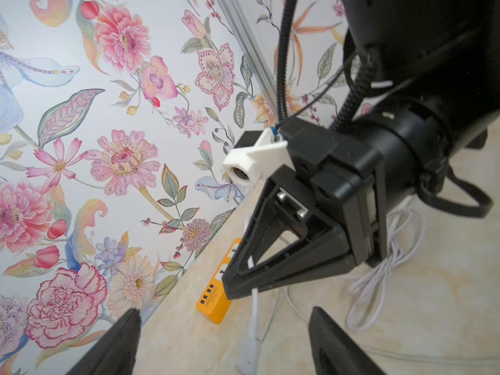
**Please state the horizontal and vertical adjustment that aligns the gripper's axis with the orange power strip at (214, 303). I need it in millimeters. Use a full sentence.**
To line the gripper up with the orange power strip at (214, 303) in its own frame, it should move 20 millimetres left and 255 millimetres down.

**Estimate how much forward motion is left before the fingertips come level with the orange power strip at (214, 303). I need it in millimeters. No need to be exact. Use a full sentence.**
Ignoring sideways offset, the orange power strip at (214, 303) is ahead of the fingertips along the gripper's pointing direction by 212 millimetres.

